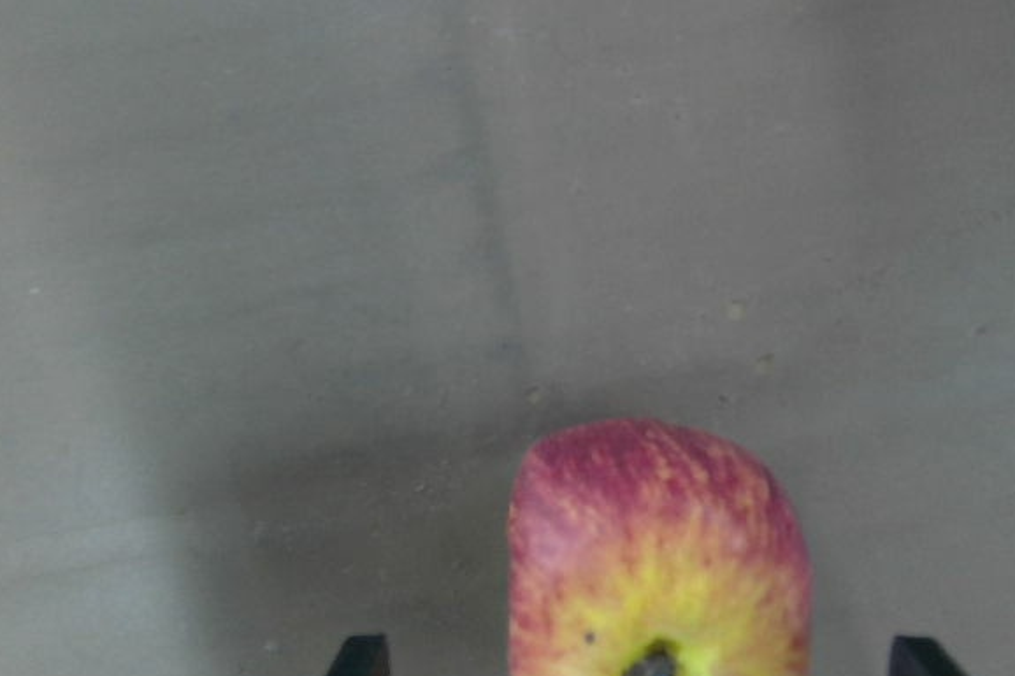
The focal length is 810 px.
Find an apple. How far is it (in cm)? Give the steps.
Location: (657, 652)
Edges: (510, 611), (808, 611)
Span in the image = 808 - 510 = 298 px
Real span: about 7.0 cm
Depth = focal length * real span / span in the image = 810 * 7.0 / 298 = 19.0 cm
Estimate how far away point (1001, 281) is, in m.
0.233
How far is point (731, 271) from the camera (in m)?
0.233
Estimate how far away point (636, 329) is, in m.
0.235
